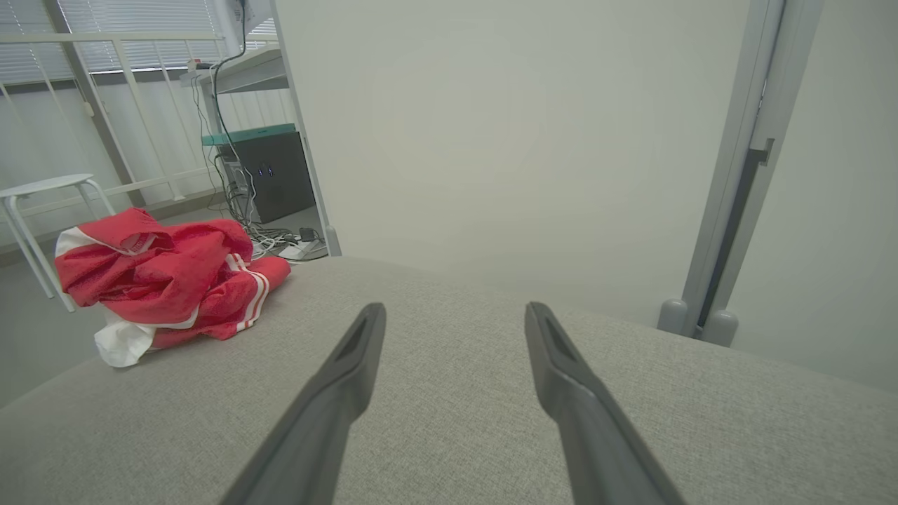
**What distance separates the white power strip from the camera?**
About 161.3 cm

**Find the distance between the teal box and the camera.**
About 185.5 cm

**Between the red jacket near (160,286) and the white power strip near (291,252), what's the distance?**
About 134.9 cm

